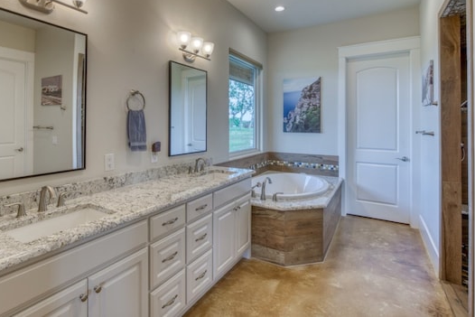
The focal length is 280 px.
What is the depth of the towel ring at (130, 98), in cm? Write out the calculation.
Edge pixels: (135, 89), (135, 110)
Real size ≈ 15.2 cm
Apparent size = 110 - 89 = 21 px
Depth = focal length × real size / apparent size = 280 × 15.2 / 21 = 202.7 cm
